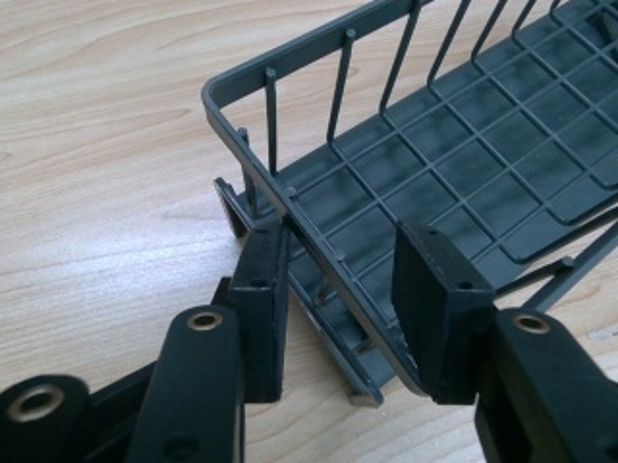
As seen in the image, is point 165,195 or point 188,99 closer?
point 165,195

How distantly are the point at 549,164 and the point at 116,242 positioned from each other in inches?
8.46

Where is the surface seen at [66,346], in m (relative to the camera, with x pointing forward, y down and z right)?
(0.177, 0.049, -0.104)

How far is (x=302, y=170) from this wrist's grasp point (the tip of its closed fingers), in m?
0.10

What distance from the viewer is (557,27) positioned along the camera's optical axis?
0.764 ft

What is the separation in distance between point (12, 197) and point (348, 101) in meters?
0.18

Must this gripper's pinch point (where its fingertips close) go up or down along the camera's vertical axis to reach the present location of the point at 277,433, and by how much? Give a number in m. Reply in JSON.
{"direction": "down", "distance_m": 0.075}

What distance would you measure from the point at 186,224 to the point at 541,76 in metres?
0.20

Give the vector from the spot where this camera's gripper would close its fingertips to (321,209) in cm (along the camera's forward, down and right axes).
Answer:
(8.2, -1.8, -0.2)

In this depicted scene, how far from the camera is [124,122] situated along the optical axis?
0.720ft

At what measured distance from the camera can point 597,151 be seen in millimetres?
215

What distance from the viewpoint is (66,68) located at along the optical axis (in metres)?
0.23

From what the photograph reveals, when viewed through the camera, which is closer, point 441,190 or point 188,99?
point 441,190

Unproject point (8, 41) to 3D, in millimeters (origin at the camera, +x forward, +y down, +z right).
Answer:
(233, -108, -170)

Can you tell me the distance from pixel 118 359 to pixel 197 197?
0.269ft

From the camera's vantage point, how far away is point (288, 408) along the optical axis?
0.574 feet

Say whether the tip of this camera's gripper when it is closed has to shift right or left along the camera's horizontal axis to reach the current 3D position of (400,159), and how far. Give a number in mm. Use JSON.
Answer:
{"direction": "right", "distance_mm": 37}

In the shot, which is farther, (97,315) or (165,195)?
(165,195)

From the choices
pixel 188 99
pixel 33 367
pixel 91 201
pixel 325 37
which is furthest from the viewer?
pixel 188 99

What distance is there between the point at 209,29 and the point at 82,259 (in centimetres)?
15.1

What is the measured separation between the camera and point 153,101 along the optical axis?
0.23m

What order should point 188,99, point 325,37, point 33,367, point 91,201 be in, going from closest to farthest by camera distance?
point 325,37 → point 33,367 → point 91,201 → point 188,99

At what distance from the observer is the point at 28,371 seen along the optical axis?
0.17 meters

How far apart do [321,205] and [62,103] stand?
15.1 cm

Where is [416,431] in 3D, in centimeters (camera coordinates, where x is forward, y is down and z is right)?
(17.6, 8.4, 4.5)

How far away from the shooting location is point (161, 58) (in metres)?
0.24

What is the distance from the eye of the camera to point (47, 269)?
188mm
